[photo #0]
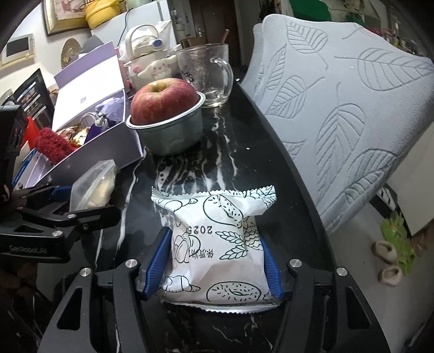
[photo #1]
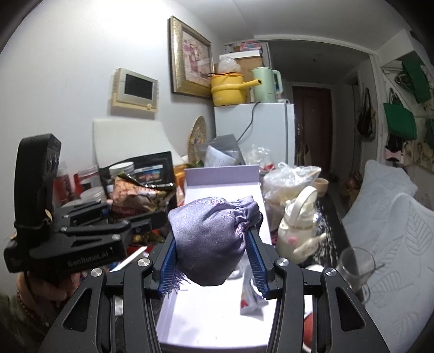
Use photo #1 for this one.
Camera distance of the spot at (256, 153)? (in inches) 28.8 inches
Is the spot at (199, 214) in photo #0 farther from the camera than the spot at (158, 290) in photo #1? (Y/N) Y
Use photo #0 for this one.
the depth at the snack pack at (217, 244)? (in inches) 3.1 inches
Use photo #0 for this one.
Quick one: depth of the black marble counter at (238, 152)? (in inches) 7.4 inches
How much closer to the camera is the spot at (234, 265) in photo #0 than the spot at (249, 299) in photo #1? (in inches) 7.1 inches
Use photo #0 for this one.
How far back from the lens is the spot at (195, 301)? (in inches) 3.0 inches
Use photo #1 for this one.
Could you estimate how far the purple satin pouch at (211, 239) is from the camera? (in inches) 4.3 inches
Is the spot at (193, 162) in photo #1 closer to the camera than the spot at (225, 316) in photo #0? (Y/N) N
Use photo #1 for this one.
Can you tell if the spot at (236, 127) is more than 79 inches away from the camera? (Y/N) N
